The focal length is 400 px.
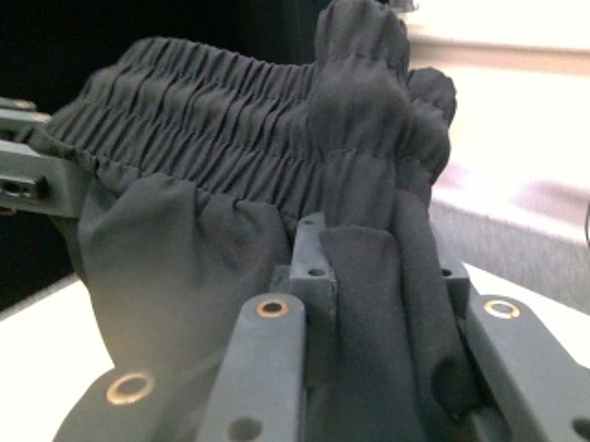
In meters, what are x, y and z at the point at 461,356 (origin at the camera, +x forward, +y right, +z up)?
(0.068, 0.029, -0.024)

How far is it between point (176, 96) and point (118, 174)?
4.0 cm

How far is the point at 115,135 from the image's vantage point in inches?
6.03

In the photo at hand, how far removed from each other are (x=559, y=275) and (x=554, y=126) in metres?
0.501

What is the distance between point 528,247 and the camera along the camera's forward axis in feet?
4.604

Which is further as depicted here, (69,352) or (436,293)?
(69,352)

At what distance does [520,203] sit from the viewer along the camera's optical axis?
148.3cm

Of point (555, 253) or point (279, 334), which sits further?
point (555, 253)

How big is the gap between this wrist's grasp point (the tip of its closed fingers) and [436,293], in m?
0.037

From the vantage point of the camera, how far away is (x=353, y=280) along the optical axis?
8.0 centimetres

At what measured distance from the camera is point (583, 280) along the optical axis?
4.043 feet

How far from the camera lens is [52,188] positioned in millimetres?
135

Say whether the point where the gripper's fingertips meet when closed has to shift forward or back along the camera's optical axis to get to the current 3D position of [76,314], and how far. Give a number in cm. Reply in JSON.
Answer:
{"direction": "forward", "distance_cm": 39.7}

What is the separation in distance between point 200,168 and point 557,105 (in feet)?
4.716

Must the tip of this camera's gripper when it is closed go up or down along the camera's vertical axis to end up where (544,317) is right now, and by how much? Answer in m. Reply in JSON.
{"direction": "down", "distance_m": 0.092}

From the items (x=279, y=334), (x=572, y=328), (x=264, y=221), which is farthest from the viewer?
(x=572, y=328)

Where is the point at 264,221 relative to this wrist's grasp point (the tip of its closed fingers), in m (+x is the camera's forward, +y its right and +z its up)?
(0.024, -0.028, 0.006)

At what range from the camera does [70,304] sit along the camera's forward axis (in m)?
0.526

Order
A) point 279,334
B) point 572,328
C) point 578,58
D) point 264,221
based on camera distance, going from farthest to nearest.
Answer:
point 578,58, point 572,328, point 264,221, point 279,334

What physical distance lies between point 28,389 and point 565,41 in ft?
4.860

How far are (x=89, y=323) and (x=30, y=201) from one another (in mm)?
413

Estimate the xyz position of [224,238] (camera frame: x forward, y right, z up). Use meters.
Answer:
(0.142, -0.024, -0.006)

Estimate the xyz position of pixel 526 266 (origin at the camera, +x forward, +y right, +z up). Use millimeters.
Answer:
(1332, 808, -157)

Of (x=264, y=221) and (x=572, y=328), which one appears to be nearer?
(x=264, y=221)

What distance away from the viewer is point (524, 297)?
411 mm

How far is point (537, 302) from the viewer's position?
40.2 cm
